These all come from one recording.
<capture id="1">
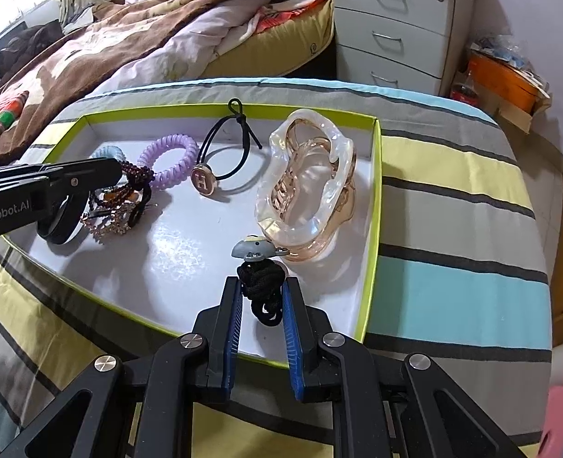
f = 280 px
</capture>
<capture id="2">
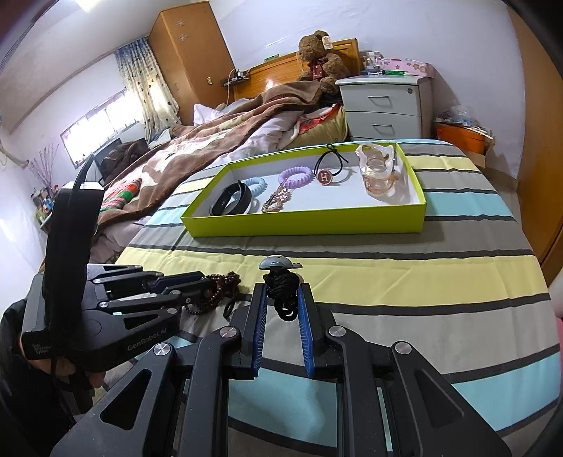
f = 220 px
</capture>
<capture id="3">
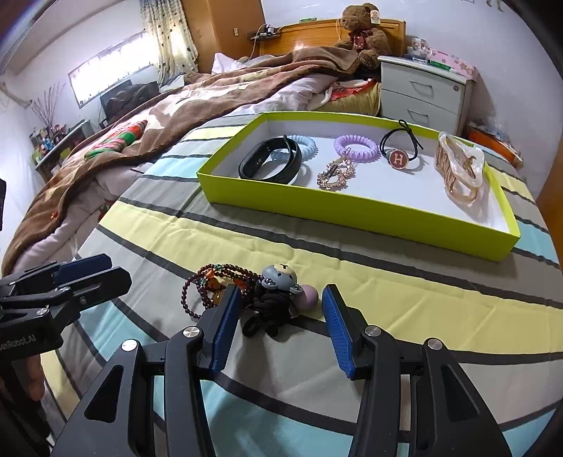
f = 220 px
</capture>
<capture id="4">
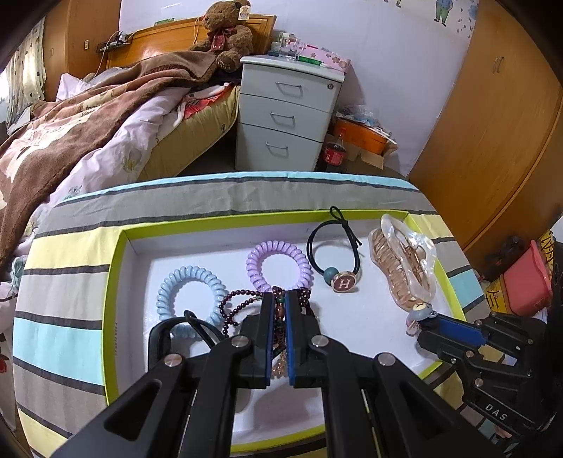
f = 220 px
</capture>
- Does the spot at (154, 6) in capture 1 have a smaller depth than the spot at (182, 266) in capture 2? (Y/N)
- N
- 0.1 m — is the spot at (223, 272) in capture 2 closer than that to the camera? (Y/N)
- N
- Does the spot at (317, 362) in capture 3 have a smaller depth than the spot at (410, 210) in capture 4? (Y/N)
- Y
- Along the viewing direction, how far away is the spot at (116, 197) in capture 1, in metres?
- 0.170 m
